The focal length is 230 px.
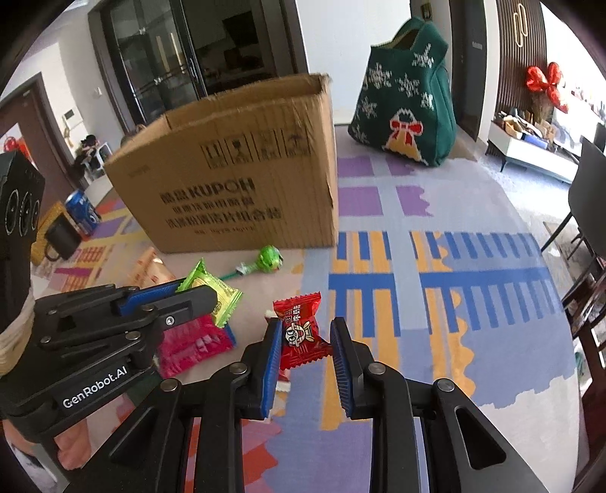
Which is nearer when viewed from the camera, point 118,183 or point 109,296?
point 109,296

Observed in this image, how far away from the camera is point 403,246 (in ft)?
0.74

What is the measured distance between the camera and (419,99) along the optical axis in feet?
0.78

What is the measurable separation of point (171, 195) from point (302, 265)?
0.15 metres

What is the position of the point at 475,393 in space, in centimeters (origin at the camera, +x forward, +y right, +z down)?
(12.6, 13.3, 10.4)

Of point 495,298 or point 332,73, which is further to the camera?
point 332,73

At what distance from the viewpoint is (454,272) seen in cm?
19.7

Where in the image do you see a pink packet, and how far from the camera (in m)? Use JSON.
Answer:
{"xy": [195, 343], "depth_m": 0.176}

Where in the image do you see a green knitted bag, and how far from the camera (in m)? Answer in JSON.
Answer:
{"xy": [405, 91], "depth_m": 0.241}

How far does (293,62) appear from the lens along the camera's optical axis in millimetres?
992

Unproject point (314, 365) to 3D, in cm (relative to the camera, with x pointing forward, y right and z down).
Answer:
(16.9, 0.7, 8.0)

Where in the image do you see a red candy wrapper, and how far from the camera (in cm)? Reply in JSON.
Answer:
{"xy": [303, 334], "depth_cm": 11.9}

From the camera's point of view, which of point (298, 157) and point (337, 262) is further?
point (337, 262)

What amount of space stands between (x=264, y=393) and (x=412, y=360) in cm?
13.6

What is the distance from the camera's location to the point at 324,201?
0.611 ft

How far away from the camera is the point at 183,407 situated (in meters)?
0.06

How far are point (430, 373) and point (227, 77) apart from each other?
3796mm

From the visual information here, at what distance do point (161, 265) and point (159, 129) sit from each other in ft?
0.65

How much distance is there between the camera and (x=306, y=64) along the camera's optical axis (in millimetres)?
944

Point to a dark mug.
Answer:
(63, 237)

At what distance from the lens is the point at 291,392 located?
157mm

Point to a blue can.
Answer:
[81,211]
